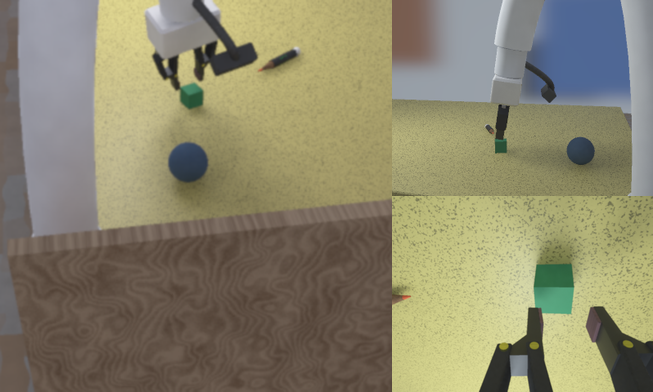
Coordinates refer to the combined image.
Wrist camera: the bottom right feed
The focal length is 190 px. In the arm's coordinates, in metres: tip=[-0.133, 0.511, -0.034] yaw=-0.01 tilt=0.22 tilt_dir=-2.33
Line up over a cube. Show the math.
Cube: pixel (554, 288)
Spot straight below the gripper: (563, 303)
Offset right in the image ≈ -0.008 m
Offset up in the image ≈ 0.014 m
Image right, in the arm's axes = (cos(yaw), sin(yaw)) = (cos(-0.01), sin(-0.01)) = (1.000, -0.010)
Image up, in the arm's axes = (-sin(yaw), cos(yaw)) = (0.010, 1.000)
Move = offset right × image right + offset up × image up = -0.008 × (1.000, -0.010) + 0.014 × (0.010, 1.000) = (-0.008, 0.014) m
Target = tip + move = (-0.133, 0.511) + (-0.008, 0.014) = (-0.141, 0.525) m
Length of the move = √((-0.008)² + 0.014²) = 0.016 m
Lined up before the move (within 0.02 m)? 0.016 < 0.02, so yes
